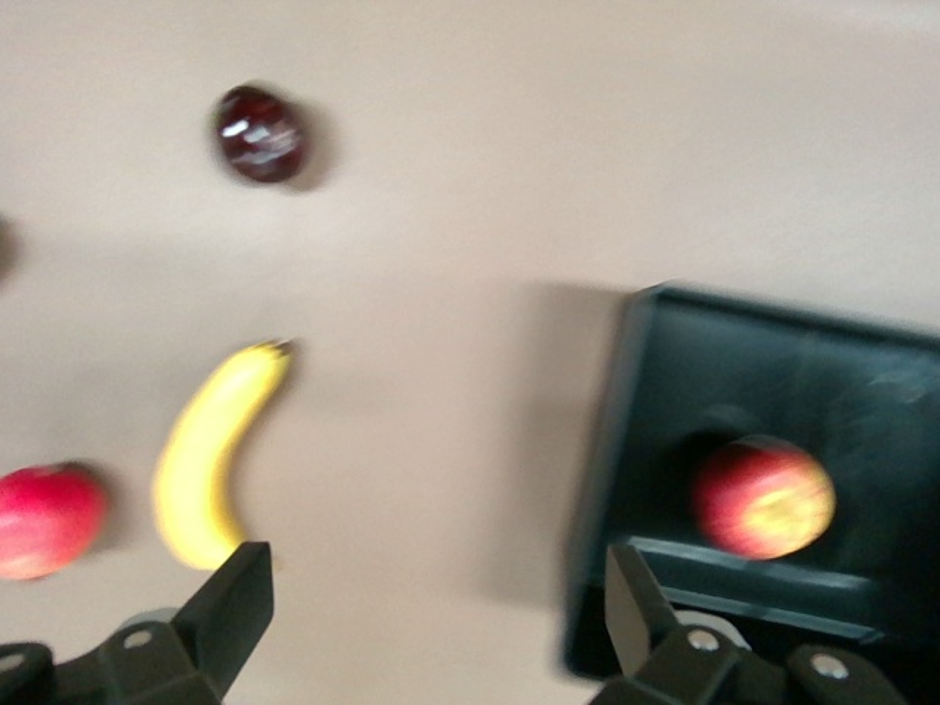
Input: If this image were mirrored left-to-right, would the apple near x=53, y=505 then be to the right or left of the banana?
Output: right
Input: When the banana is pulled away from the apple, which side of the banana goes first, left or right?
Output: right
